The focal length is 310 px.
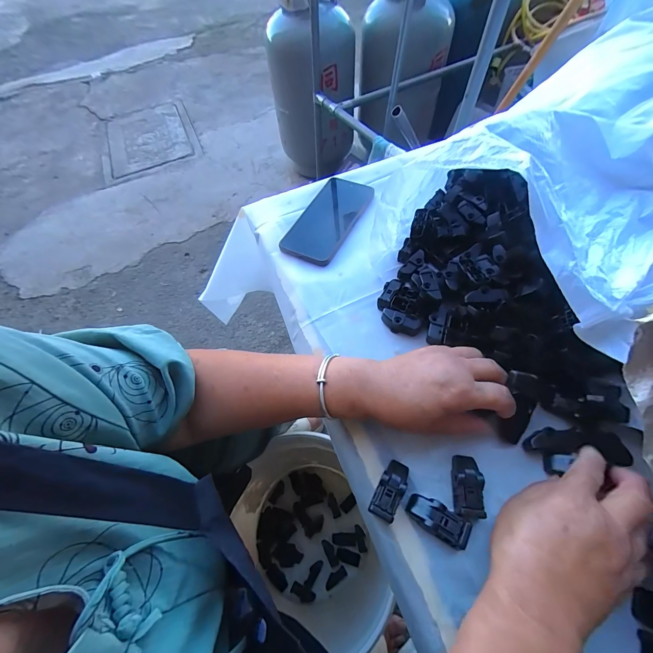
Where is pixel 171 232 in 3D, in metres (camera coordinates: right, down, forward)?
(-0.625, -0.380, 1.267)

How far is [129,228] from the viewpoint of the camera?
126.9 centimetres

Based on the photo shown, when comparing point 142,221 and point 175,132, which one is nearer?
point 142,221

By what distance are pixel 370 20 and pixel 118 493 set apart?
139.0 cm

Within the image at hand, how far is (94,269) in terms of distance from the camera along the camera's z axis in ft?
3.85

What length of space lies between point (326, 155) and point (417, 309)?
1.10 m

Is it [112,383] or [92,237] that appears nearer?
[112,383]

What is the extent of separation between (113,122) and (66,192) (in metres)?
0.55

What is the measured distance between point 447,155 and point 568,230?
120mm

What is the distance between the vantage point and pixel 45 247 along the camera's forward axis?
121.5cm

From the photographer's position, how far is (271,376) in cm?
29.7

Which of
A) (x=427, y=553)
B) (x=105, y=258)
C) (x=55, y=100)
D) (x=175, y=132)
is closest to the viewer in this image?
(x=427, y=553)

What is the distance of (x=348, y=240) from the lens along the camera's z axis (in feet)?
1.44

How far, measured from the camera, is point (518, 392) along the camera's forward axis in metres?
0.30

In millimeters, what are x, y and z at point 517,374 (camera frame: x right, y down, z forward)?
(174, 44, 286)

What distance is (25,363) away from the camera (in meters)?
0.19

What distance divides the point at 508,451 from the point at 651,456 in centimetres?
9.7

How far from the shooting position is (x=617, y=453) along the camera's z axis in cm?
27.9

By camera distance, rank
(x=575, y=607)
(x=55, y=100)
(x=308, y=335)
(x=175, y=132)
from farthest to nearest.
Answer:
(x=55, y=100), (x=175, y=132), (x=308, y=335), (x=575, y=607)

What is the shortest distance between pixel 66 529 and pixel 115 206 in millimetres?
1460

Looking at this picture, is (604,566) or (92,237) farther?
(92,237)

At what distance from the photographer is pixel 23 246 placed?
122.9 centimetres

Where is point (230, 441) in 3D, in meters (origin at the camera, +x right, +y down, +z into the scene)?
(-0.121, 0.145, 0.394)
